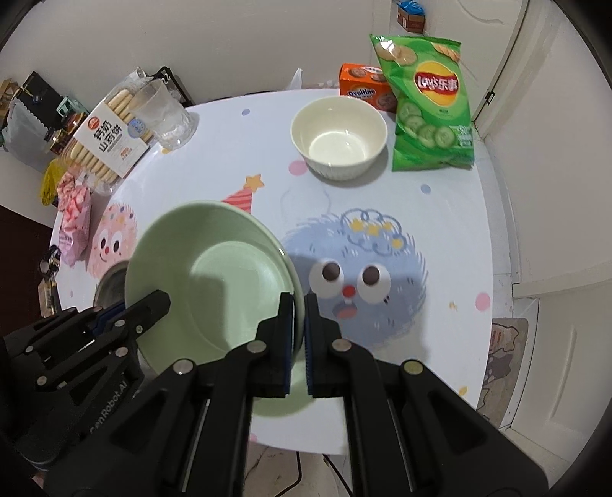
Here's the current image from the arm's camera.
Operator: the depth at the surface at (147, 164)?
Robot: 36.9 centimeters
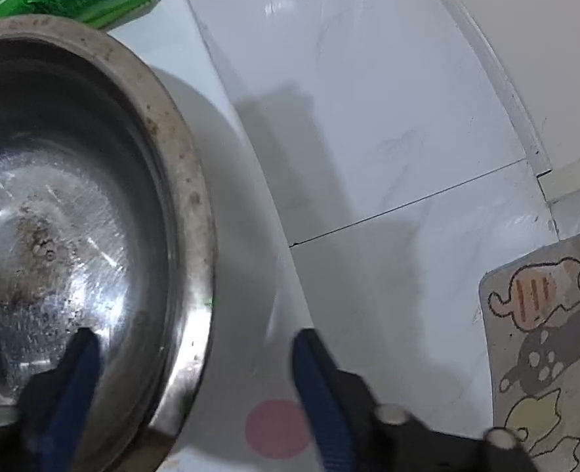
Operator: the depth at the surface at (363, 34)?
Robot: 93.6 centimeters
